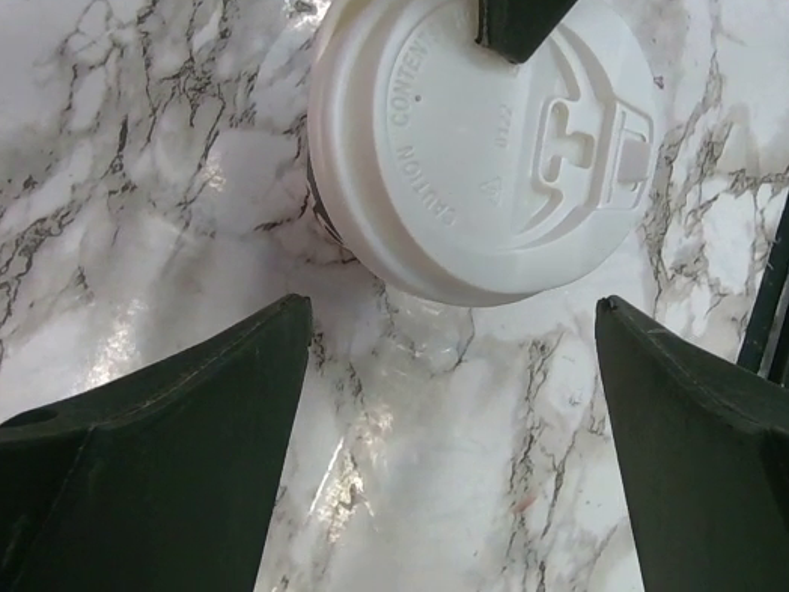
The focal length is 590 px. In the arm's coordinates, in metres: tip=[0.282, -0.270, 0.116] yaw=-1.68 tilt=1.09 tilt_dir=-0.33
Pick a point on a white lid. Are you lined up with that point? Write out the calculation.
White lid: at (481, 178)
Where the gripper would land if it went straight down: (451, 312)
Offset right in the image ≈ -0.002 m
Offset up in the image ≈ 0.028 m
Image right, in the arm's axes = (cos(yaw), sin(yaw)) = (cos(-1.68), sin(-1.68)) = (-0.109, -0.994)
Image up, in the arm's axes = (-sin(yaw), cos(yaw)) = (0.994, -0.109)
Move = offset right × image right + offset up × image up = -0.002 × (-0.109, -0.994) + 0.028 × (0.994, -0.109) = (0.028, -0.001) m
Target = tip + move = (0.282, -0.270) + (0.028, -0.001) = (0.310, -0.271) m
Length of the move = √(0.028² + (-0.001)²) = 0.028 m
Lined up (within 0.02 m)? 0.028 ≥ 0.02, so no
